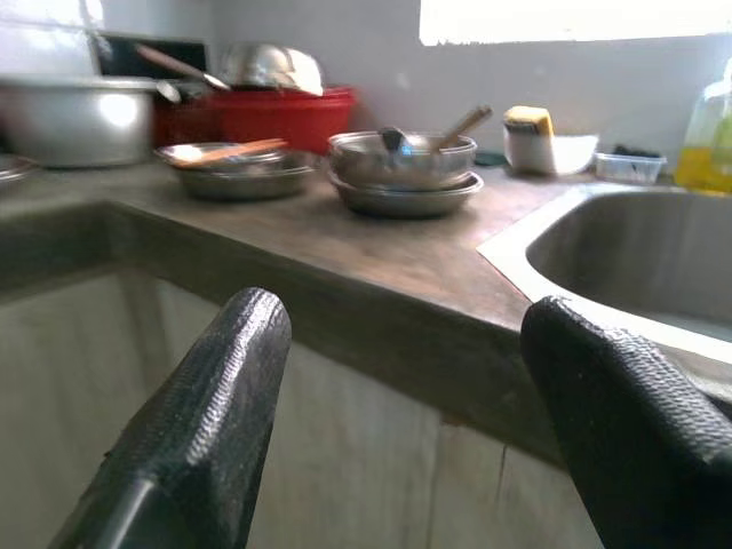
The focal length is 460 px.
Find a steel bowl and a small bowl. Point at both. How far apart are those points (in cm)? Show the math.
Steel bowl: at (361, 162), depth ≈ 43.2 cm
Small bowl: at (557, 154), depth ≈ 65.2 cm
Difference across the image ≈ 28.1 cm
Depth difference = 65.2 − 43.2 = 22.0 cm
Total distance = √(difference across the image² + depth difference²) = √(28.1² + 22.0²) = 35.7 cm
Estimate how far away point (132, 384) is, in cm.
63.6
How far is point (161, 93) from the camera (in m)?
0.80
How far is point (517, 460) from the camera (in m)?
0.30
